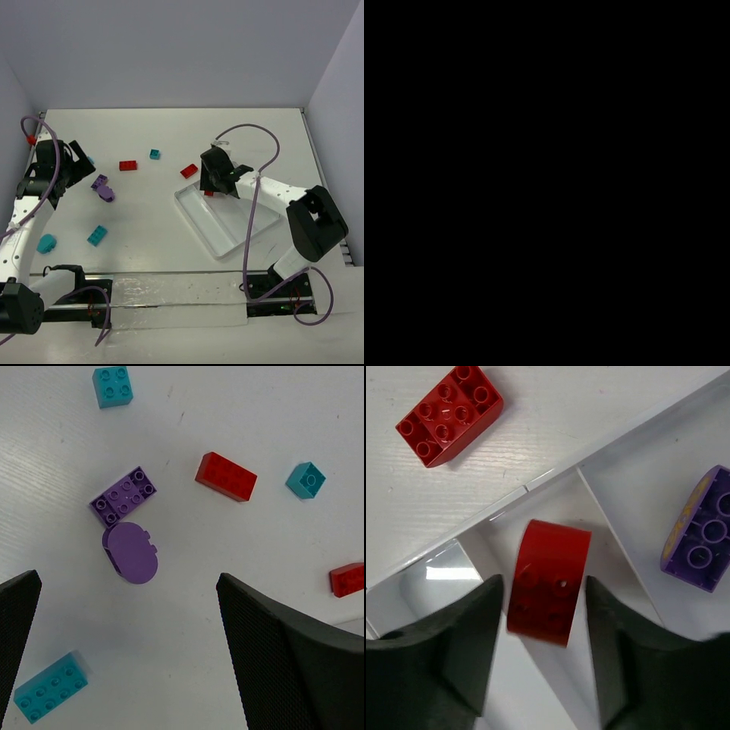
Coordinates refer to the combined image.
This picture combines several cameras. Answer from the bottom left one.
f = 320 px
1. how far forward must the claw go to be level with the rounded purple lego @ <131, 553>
It's 100 millimetres.
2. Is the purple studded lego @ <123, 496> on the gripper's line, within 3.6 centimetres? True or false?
False
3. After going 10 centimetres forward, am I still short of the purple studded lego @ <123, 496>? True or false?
True
